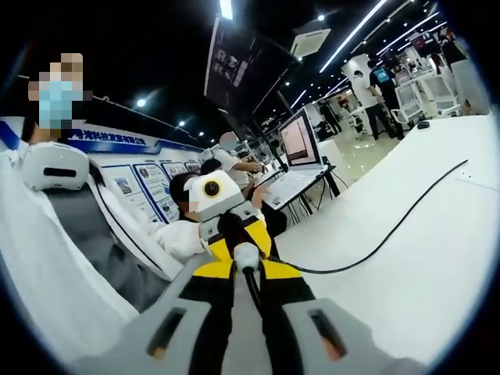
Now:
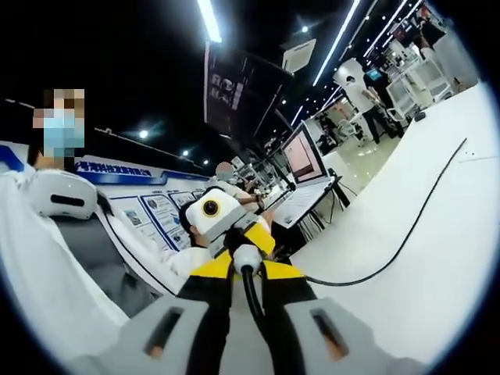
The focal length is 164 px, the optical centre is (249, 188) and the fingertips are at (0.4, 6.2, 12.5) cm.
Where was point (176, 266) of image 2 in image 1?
[164, 239]
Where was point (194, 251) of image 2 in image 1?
[183, 225]
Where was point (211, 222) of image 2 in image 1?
[208, 203]
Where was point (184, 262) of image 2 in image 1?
[172, 236]
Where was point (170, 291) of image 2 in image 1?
[156, 265]
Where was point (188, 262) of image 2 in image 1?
[176, 236]
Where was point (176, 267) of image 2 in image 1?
[164, 241]
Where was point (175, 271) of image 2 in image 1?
[162, 245]
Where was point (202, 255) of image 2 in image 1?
[191, 230]
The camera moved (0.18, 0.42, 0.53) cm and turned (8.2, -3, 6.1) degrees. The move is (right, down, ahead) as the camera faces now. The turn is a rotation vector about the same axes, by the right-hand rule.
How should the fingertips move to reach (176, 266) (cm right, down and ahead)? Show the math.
In image 1: (164, 239)
Lens distortion: too large to triangulate
Estimated depth ≈ 29.2 cm
Right of the camera ≈ -15.2 cm
Down from the camera ≈ 16.3 cm
From the fingertips = (right, down, depth) − fingertips = (-15.2, 16.3, 29.2) − (0.4, 6.2, 12.5) = (-15.6, 10.1, 16.7) cm
Between the fingers? no
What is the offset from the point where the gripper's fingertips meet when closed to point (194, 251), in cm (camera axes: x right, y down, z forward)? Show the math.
In image 1: (183, 225)
Lens distortion: small
Without the rotation = (183, 225) rotated by (-8.2, 3, -6.1) degrees = (196, 256)
Parallax in y = 256 − 251 = 5 px, too small to triangulate
Estimated depth ≈ 32.6 cm
Right of the camera ≈ -12.0 cm
Down from the camera ≈ 13.9 cm
From the fingertips = (right, down, depth) − fingertips = (-12.0, 13.9, 32.6) − (0.4, 6.2, 12.5) = (-12.4, 7.7, 20.1) cm
Between the fingers? no
